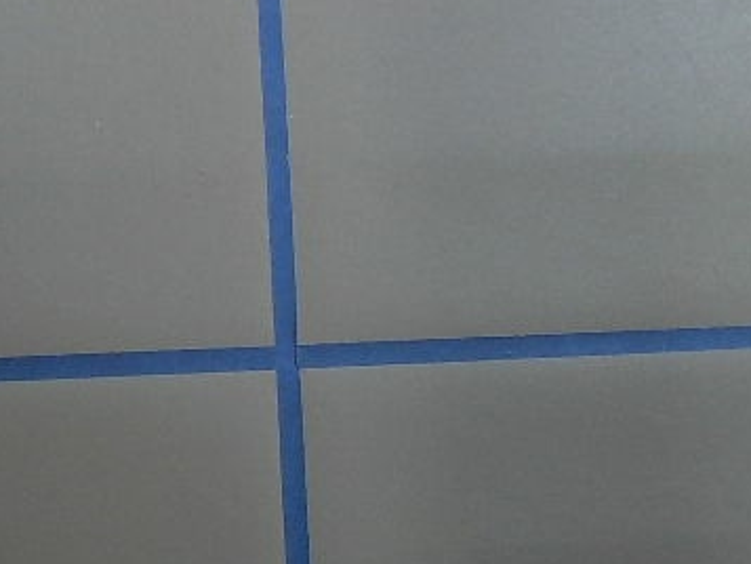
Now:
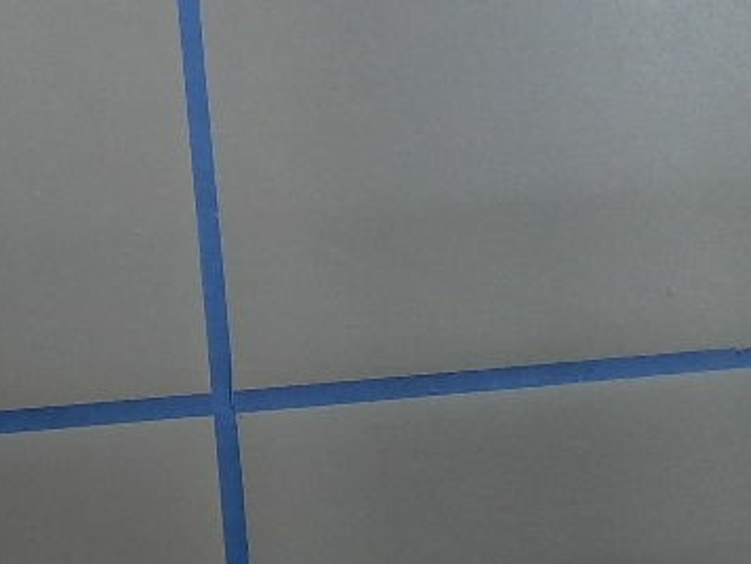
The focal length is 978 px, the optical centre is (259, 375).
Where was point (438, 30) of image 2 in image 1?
out of view
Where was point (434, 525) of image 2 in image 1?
[503, 495]
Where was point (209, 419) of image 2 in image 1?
[271, 374]
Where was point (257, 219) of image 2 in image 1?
[330, 163]
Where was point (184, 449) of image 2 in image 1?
[243, 404]
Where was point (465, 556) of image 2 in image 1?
[535, 530]
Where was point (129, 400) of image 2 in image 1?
[187, 350]
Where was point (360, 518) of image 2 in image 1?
[426, 485]
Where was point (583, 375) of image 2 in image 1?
[667, 345]
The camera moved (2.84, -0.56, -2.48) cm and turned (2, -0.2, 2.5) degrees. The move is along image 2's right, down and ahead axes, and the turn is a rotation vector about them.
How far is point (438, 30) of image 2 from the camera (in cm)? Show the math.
In image 1: out of view, so can't triangulate
Depth by eye ≈ 45.2 cm
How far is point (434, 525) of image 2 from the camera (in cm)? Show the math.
In image 1: (503, 495)
Lens distortion: small
Without the rotation = (503, 495) rotated by (-2, 0.2, -2.5) degrees = (514, 519)
Disparity in x = 514 − 434 = 80 px
Pixels from centre = 514 − 259 = 255 px
Depth = (focal length × move right − pixels from centre × move ahead) ÷ disparity = (978 × 2.84 − 255 × (-2.48)) ÷ 80 = (2777.52 − (-632.4)) ÷ 80 = 3409.92 ÷ 80 = 42.6 cm
